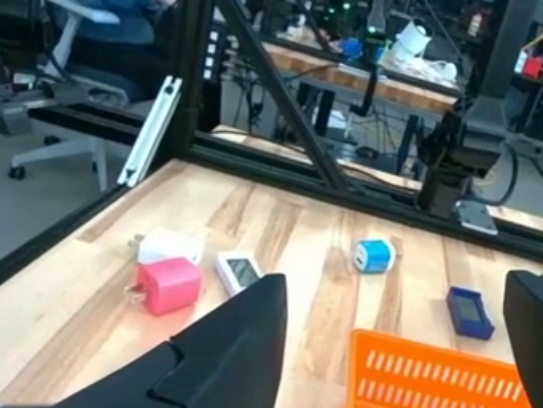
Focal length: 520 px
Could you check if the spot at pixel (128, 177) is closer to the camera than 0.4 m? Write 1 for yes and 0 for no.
0

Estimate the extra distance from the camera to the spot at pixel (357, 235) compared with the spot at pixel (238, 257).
0.120 m

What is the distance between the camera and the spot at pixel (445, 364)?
0.360 m

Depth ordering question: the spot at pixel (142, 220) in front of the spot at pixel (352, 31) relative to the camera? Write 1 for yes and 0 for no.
1

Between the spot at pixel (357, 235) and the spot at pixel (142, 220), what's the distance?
0.244 m

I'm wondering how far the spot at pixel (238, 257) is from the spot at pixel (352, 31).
1.539 m

